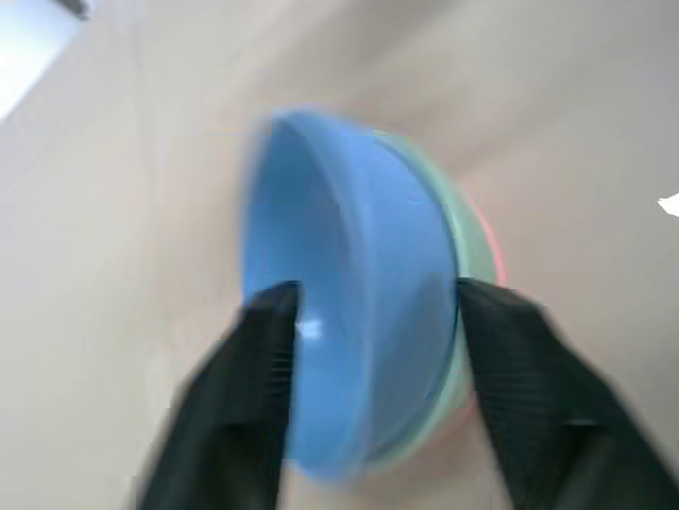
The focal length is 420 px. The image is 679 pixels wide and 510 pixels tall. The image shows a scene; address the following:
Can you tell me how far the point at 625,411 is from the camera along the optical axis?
0.226 ft

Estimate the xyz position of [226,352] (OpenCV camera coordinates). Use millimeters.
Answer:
(-20, 17, 72)

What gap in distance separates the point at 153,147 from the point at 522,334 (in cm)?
40.4

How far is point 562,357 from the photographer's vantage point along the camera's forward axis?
0.230ft

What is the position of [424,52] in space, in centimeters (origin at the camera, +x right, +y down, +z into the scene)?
(4.9, -11.6, 23.7)

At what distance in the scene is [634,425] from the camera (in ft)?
0.23

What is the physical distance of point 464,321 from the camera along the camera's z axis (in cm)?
9.3

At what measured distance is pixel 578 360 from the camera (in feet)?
0.23

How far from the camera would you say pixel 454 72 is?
0.726 feet

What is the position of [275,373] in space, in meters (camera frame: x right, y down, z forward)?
(-0.011, 0.020, 0.071)

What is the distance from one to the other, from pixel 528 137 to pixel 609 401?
148 millimetres

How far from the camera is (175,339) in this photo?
0.32 m

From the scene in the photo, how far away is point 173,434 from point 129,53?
1.748 feet

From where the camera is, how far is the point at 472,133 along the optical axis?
0.670 ft

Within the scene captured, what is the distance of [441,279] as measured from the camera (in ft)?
0.34

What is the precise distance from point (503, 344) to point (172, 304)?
0.30m
